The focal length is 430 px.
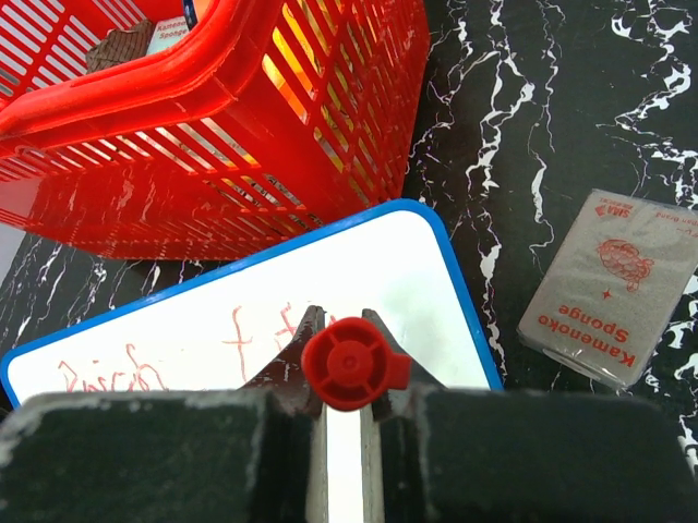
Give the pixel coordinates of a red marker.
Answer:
(351, 365)

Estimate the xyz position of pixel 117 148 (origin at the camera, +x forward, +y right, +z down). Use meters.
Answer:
(0.228, -0.127, -0.063)

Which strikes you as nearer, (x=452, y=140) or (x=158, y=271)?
(x=452, y=140)

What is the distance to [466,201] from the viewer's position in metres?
0.353

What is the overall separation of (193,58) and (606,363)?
252 millimetres

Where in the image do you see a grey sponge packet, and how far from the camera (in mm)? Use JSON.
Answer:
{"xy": [611, 288], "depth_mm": 253}

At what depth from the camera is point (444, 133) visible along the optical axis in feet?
1.283

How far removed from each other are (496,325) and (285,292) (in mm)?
162

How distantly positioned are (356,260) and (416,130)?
0.243 metres

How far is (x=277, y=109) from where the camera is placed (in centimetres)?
18.8

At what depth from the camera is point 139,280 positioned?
19.75 inches

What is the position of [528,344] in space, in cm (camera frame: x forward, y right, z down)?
(27.8, 11.4, 5.1)

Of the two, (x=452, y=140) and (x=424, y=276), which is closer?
(x=424, y=276)

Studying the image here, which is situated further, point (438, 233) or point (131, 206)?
point (131, 206)

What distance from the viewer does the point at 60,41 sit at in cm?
48.3

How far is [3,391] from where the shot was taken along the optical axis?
0.985 ft

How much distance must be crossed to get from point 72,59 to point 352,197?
447 millimetres

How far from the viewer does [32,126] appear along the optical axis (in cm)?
19.4

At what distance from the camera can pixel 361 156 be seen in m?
0.283
